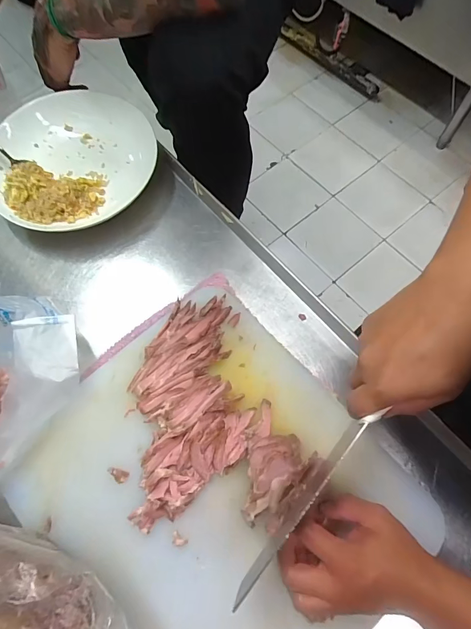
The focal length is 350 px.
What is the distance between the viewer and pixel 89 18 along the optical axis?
485 millimetres

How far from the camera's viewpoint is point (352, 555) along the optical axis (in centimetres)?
29.2

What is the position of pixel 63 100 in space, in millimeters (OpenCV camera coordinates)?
(-280, -346, 591)

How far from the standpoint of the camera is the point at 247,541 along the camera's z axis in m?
0.36

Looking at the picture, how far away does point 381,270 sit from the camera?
140.5 cm

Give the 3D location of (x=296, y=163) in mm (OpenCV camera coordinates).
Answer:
(279, -689, 1660)

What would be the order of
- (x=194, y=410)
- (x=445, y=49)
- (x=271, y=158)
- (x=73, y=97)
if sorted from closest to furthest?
(x=194, y=410)
(x=73, y=97)
(x=445, y=49)
(x=271, y=158)

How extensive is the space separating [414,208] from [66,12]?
143.2cm

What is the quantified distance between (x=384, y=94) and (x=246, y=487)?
78.45 inches

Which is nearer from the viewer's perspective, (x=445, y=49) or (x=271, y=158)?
(x=445, y=49)

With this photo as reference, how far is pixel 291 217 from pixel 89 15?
4.142 ft

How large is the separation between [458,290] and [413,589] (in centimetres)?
24.4

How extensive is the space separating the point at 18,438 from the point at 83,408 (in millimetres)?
70

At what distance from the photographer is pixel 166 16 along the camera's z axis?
0.45m

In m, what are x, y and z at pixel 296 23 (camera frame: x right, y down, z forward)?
(0.294, -1.386, 1.760)

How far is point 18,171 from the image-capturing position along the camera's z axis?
545mm

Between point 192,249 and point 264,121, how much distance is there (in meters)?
1.43

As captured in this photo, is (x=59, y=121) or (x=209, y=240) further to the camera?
(x=59, y=121)

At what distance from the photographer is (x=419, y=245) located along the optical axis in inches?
56.23

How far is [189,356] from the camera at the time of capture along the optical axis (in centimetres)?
42.3

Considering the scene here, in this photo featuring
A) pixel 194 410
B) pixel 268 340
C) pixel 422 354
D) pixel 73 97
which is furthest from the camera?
pixel 73 97

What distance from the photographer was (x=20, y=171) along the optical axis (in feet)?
1.79

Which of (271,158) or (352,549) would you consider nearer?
(352,549)
